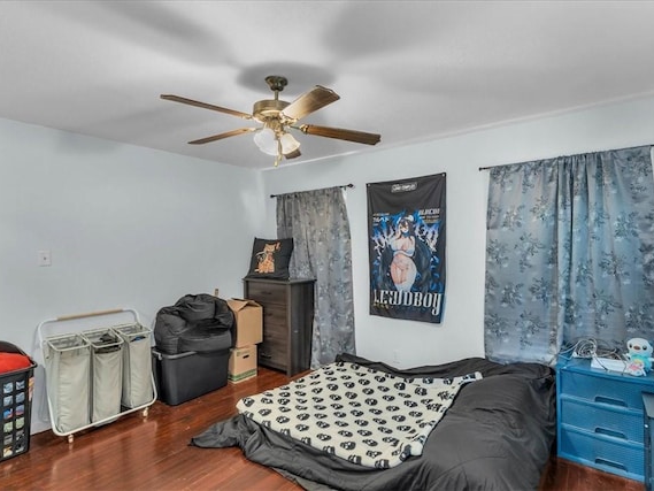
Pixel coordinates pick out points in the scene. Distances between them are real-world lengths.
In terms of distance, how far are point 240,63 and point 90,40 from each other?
675mm

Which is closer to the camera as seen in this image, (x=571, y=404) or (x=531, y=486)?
(x=531, y=486)

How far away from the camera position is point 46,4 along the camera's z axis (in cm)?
151

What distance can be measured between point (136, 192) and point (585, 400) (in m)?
3.94

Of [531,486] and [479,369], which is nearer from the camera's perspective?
[531,486]

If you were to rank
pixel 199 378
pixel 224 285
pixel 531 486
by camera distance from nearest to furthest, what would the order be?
pixel 531 486
pixel 199 378
pixel 224 285

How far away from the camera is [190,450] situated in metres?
2.56

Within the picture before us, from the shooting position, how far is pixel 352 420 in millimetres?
2551

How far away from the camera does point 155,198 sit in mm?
3752

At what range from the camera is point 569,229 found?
2583mm

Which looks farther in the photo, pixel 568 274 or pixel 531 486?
pixel 568 274

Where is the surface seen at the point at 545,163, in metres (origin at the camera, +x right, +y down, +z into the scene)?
(1.61, -0.60, 2.70)

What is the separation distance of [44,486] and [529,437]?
2.80m

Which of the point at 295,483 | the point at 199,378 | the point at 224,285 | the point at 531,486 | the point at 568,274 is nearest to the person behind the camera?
the point at 531,486

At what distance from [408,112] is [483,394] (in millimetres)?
1995

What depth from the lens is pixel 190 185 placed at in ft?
13.2

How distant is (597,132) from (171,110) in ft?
9.74

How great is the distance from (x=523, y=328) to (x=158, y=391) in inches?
125

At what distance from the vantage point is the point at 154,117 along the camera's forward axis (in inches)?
111

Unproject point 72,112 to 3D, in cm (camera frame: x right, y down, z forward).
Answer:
(-179, -94, 270)

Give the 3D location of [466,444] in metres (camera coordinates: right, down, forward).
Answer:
(0.73, 1.04, 1.95)

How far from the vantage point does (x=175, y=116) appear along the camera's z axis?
2.80 m

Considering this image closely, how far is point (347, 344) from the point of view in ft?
12.7
